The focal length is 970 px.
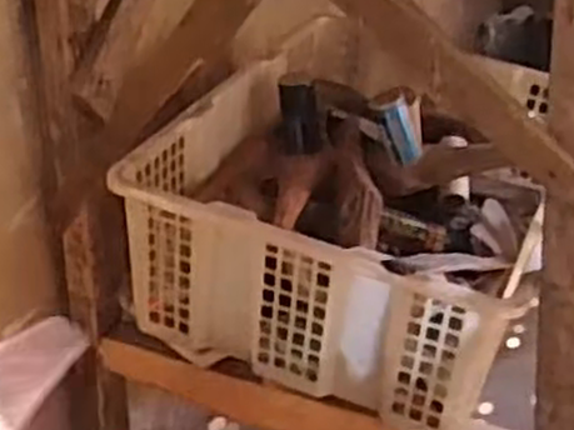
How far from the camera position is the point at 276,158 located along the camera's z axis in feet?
3.43

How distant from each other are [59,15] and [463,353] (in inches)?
17.69

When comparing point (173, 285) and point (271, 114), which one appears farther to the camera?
point (271, 114)

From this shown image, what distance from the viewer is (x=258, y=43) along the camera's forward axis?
125.8 centimetres

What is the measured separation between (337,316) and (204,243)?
124 millimetres

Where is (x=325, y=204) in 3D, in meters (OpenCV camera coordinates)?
(0.039, -0.011, 0.975)

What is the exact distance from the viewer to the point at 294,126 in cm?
103.6

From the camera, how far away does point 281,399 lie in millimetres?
897

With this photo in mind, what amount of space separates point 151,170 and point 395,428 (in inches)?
12.13

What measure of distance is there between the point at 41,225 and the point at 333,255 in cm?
33.2

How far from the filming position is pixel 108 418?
1014 millimetres

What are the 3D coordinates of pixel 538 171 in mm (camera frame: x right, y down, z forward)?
(175, -30, 675)

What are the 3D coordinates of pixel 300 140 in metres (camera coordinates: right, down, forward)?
(0.015, -0.080, 1.038)

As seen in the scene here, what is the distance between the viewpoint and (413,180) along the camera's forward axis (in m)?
0.98

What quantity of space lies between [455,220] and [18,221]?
17.57 inches

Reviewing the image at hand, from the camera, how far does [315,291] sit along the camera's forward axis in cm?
78.9

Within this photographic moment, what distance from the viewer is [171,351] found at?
911 mm

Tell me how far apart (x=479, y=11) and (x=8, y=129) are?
5.526ft

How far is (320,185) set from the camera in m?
0.99
